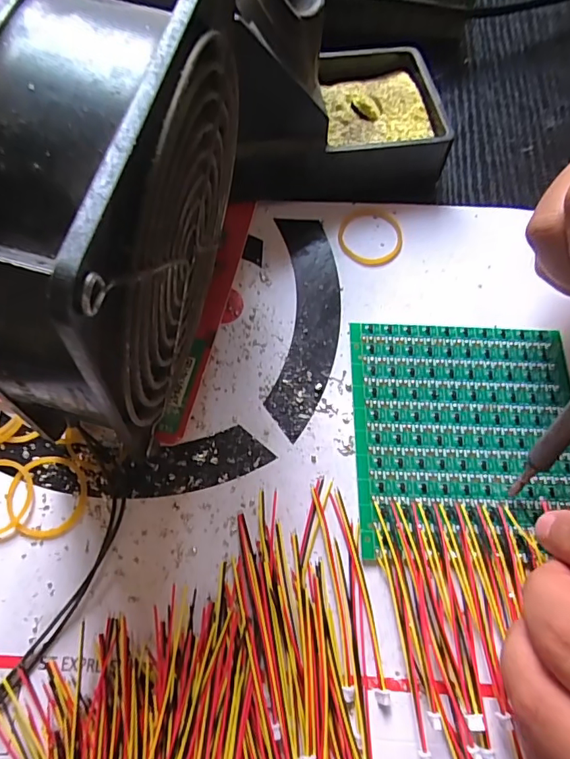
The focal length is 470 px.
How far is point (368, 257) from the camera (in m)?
0.227
